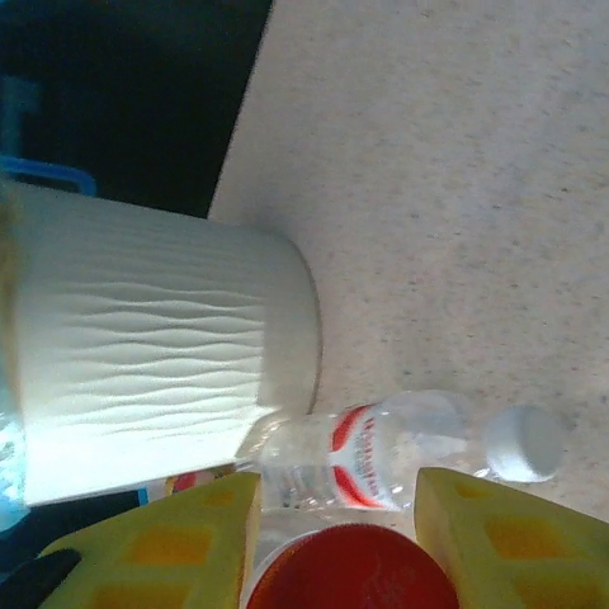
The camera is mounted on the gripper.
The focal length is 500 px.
Operator: Ignore everything else; how wide is the white cap near <525, 437>? Reply in plain English.
Robot: A grasp on the white cap near <525, 437> requires a jaw opening of about 32 millimetres.
Operator: Between the white cap near <525, 437> and the round red cap near <348, 565>, what's the distance? Reply in plain English.
Robot: As the crow flies, the white cap near <525, 437> to the round red cap near <348, 565> is 136 millimetres.
Operator: Which is more close to camera, the white cap near <525, 437> or the round red cap near <348, 565>? Reply in plain English.
Robot: Of the white cap near <525, 437> and the round red cap near <348, 565>, nearest the camera position is the round red cap.
